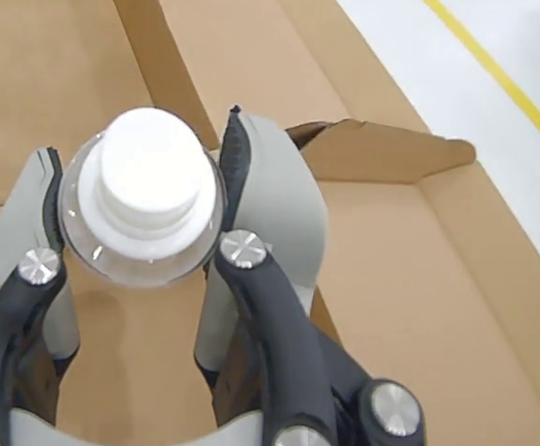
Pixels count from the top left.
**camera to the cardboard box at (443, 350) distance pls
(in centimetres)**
34.5cm

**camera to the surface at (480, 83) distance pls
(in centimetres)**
168.4cm

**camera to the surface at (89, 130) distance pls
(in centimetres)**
33.4cm

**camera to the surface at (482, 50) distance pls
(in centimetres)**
180.1cm

